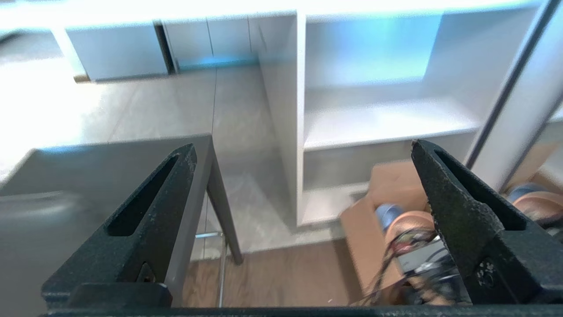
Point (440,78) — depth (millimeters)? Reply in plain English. Looks like 998 millimetres.
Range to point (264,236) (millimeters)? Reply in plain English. Looks like 1110 millimetres.
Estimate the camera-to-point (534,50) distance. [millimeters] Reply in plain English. About 694 millimetres from the camera.
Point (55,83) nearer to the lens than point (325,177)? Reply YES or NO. NO
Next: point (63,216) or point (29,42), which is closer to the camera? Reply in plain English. It looks like point (63,216) is nearer.
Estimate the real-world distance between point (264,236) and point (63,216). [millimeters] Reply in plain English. My estimate is 934 millimetres.
